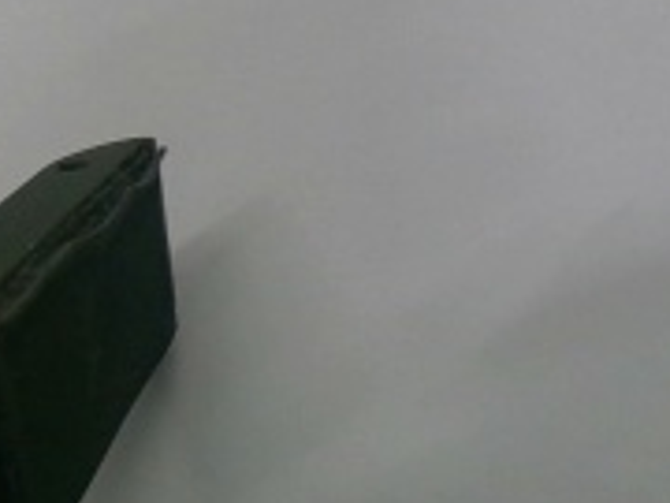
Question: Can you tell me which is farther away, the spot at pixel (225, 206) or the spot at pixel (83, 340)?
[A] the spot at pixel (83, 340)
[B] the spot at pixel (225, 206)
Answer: [B] the spot at pixel (225, 206)

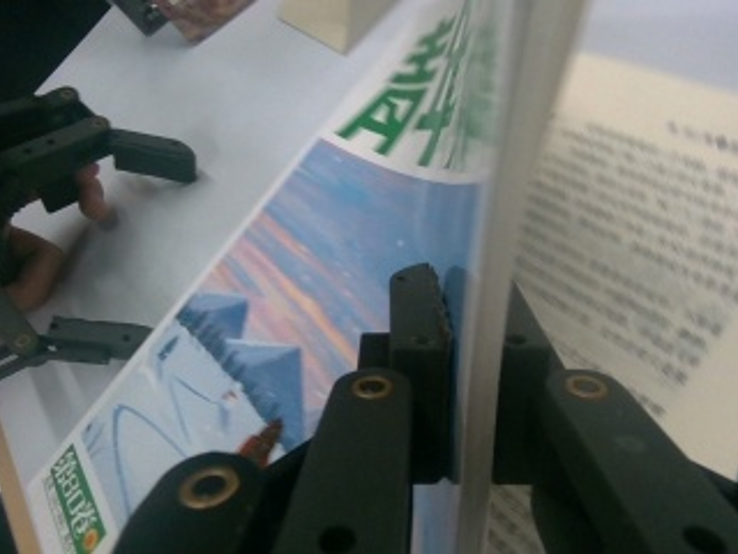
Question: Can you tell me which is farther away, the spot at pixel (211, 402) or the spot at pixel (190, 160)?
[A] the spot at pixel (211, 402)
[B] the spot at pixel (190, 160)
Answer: [B] the spot at pixel (190, 160)

